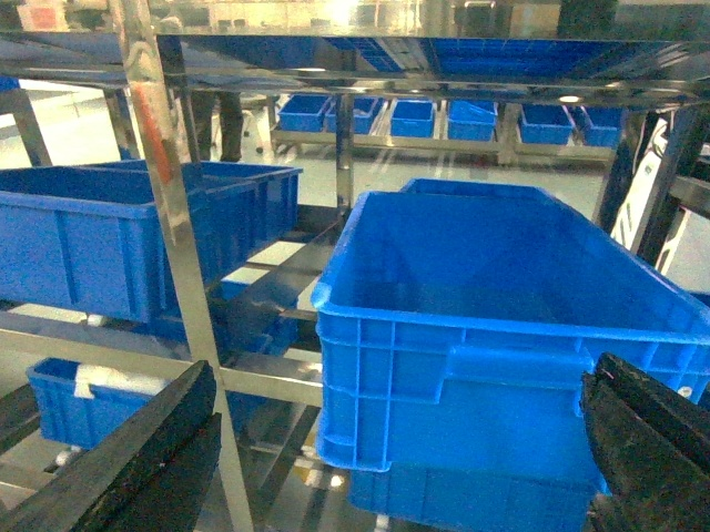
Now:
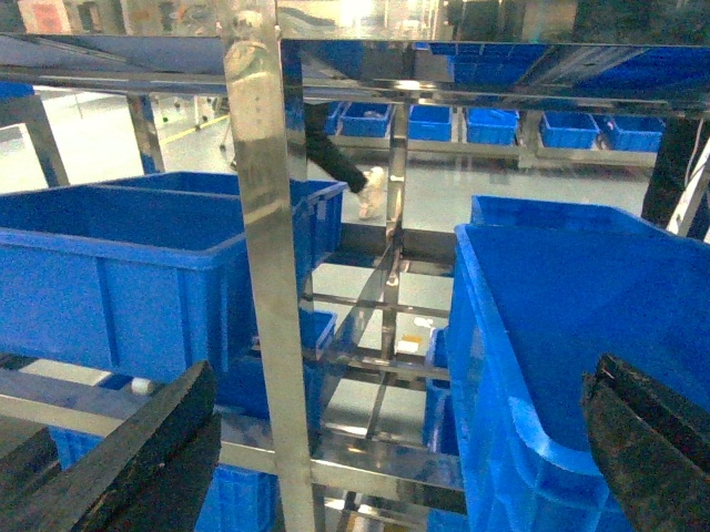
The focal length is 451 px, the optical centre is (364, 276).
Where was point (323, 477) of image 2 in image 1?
[231, 382]
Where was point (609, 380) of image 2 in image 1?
on the gripper
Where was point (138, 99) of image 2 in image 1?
[113, 93]
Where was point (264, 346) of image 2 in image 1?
[173, 268]
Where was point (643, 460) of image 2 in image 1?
on the gripper
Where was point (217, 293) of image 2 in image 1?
[153, 240]
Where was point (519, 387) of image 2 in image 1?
[329, 278]
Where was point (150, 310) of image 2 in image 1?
[99, 254]
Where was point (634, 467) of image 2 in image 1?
on the gripper
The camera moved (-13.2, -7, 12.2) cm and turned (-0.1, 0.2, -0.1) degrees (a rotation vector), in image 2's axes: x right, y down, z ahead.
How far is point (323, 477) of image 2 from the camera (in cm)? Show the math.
Same point in image 1: (231, 382)
Lens distortion: small
Corrected for the turn = (231, 382) rotated by (0.1, -0.2, 0.1) degrees = (229, 381)
Disparity in y = 381 - 477 = -96 px
Pixels from centre = 381 - 276 = 105 px
Depth = (focal length * move down - pixels from centre * move ahead) / disparity = (451 * (-7) - 105 * 12.2) / (-96) = (-3157 - 1281) / (-96) = -4438 / (-96) = 46.2 cm
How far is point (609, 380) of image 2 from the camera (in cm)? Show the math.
Same point in image 1: it moves with the camera, so can't triangulate
Depth by eye: about 9.3 cm
